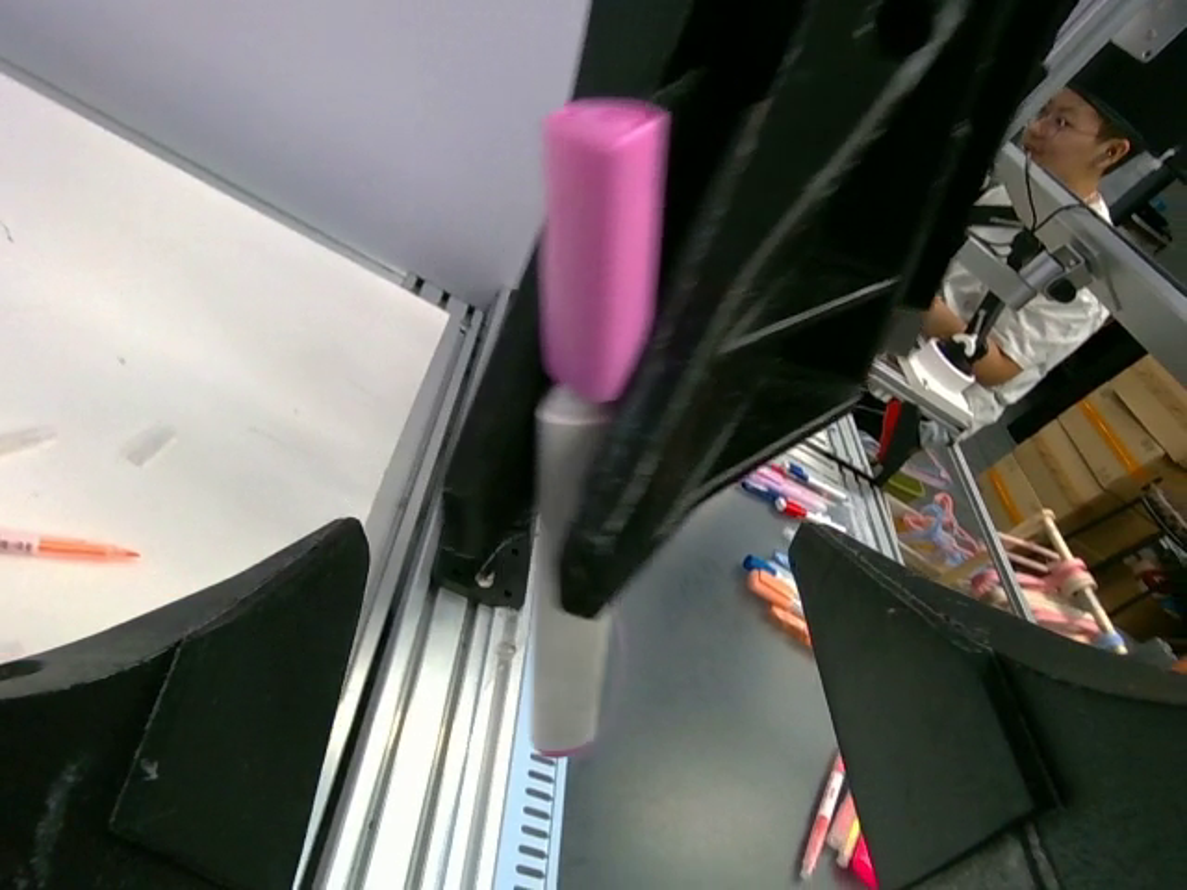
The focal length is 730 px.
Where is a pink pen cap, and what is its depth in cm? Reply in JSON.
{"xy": [603, 143], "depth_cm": 6.9}
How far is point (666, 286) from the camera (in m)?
0.094
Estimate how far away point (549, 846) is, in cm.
42.6
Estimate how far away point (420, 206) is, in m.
0.741
